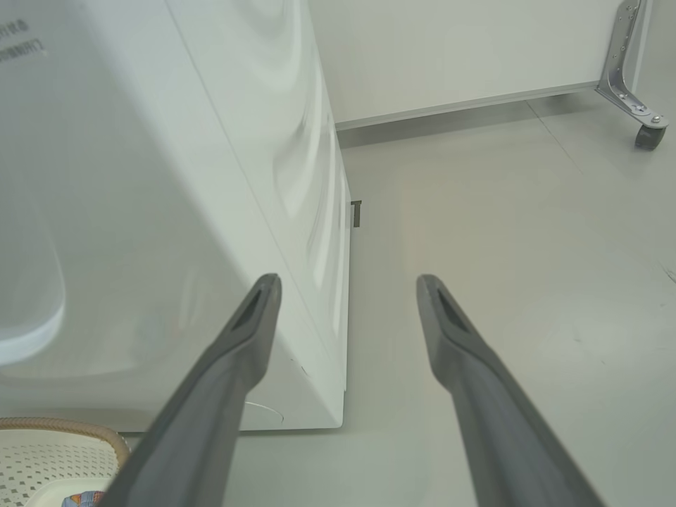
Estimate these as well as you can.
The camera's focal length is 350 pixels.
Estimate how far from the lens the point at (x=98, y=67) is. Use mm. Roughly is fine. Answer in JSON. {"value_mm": 115}
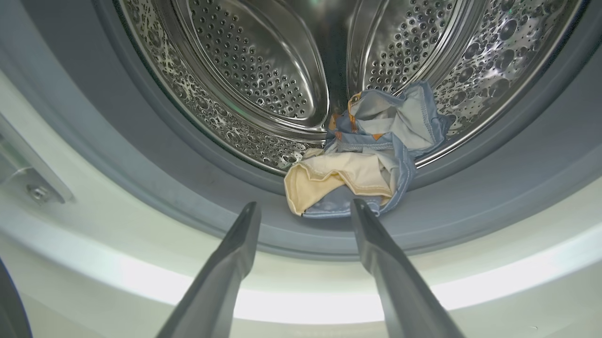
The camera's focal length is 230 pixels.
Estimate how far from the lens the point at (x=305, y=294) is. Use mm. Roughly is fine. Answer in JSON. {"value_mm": 197}
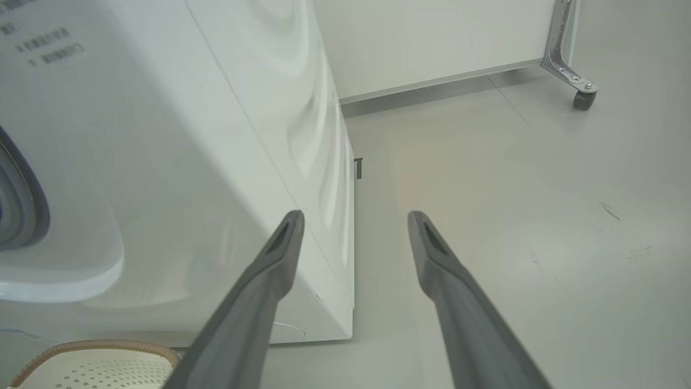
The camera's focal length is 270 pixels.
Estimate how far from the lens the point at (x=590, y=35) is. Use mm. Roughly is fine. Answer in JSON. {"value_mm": 970}
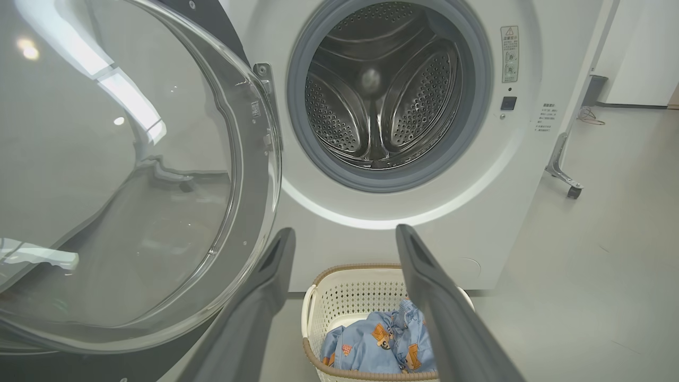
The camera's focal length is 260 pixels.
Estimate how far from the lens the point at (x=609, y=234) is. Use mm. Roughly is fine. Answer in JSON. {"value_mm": 905}
